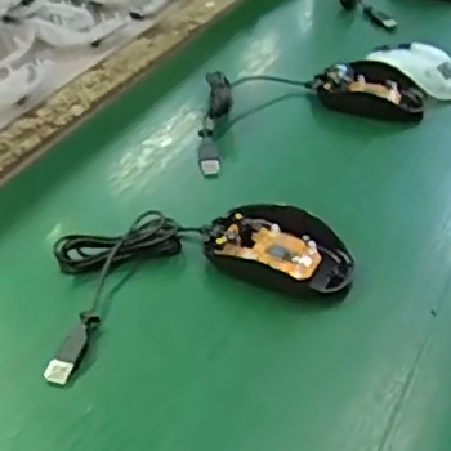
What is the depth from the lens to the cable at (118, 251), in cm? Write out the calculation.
Opposite edges: (185, 226), (46, 383)
Real size across the line of sight: about 13.5 cm
Size in the image = sqrt((185 - 46)^2 + (383 - 226)^2) = 210 px
Focal length: about 720 px
Distance = focal length * real size / size in the image = 720 * 13.5 / 210 = 46.3 cm
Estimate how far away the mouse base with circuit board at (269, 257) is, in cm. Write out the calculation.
Opposite edges: (206, 229), (354, 273)
Real size across the line of sight: about 10.5 cm
Size in the image = sqrt((354 - 206)^2 + (273 - 229)^2) = 154 px
Distance = focal length * real size / size in the image = 720 * 10.5 / 154 = 49.1 cm
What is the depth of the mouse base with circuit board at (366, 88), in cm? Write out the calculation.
Opposite edges: (307, 87), (424, 108)
Real size across the line of sight: about 10.9 cm
Size in the image = sqrt((424 - 307)^2 + (108 - 87)^2) = 119 px
Distance = focal length * real size / size in the image = 720 * 10.9 / 119 = 65.9 cm
